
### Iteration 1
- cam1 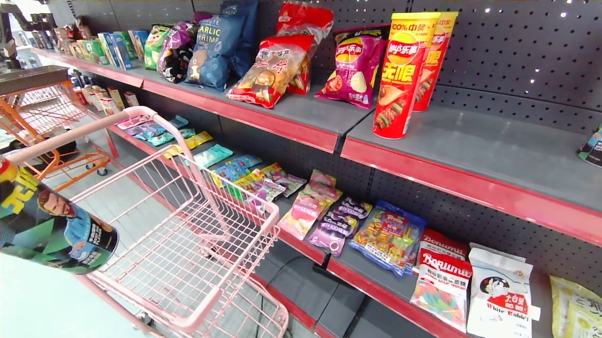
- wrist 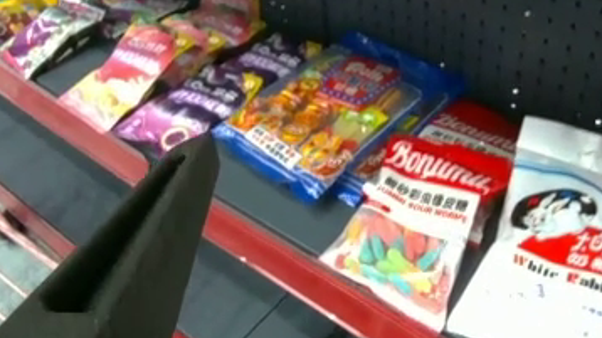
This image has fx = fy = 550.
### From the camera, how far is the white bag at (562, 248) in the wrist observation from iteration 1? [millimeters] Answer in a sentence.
That's 434 millimetres.


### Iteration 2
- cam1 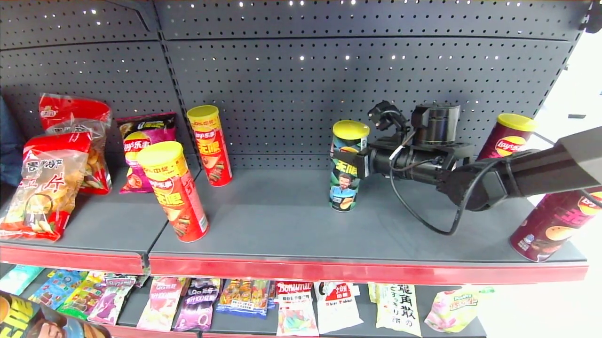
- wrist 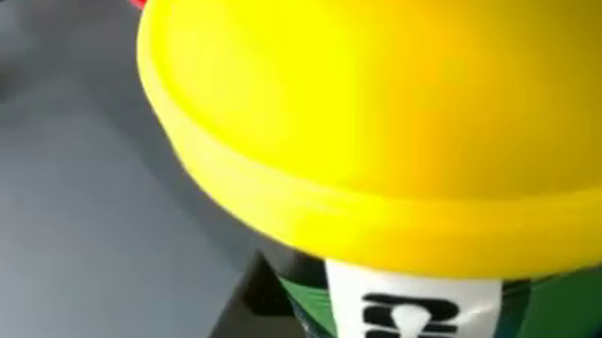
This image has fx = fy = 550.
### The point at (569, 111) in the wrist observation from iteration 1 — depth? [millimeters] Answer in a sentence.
It's about 572 millimetres away.

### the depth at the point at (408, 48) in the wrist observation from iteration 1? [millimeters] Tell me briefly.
Approximately 687 millimetres.

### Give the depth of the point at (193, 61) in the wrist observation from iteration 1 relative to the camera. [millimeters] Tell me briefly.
Close to 752 millimetres.

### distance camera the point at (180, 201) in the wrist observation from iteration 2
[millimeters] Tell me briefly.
Roughly 311 millimetres.

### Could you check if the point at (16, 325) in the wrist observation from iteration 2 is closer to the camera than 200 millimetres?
No

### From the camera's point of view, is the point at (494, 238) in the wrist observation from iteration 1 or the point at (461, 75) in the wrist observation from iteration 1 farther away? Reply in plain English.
Probably the point at (461, 75) in the wrist observation from iteration 1.

